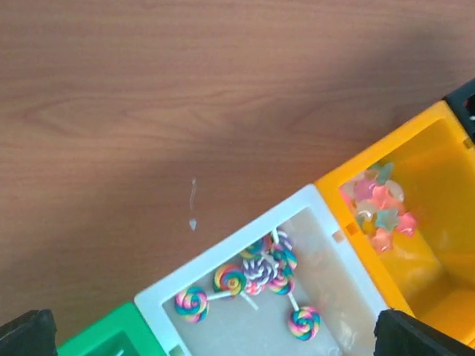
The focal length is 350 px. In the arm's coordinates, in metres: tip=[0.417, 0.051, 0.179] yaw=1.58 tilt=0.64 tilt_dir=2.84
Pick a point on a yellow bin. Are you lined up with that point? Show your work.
Yellow bin: at (440, 274)
Where the gripper would land if lowered straight down: (166, 292)
Error right in the image ≈ 0.240 m
Error up in the image ≈ 0.013 m
Image right, in the arm's axes = (cos(yaw), sin(yaw)) = (cos(1.58), sin(1.58)) = (-0.009, 1.000)
Image up, in the arm's axes = (-sin(yaw), cos(yaw)) = (-1.000, -0.009)
Move = error right * image right + error up * image up = 0.240 * (-0.009, 1.000) + 0.013 * (-1.000, -0.009) = (-0.015, 0.240) m
Goal = tip + move = (0.417, 0.051) + (-0.015, 0.240) = (0.402, 0.291) m
Distance to move = sqrt((-0.015)^2 + 0.240^2) = 0.240 m
Lined up (within 0.02 m)? 0.240 >= 0.02, so no
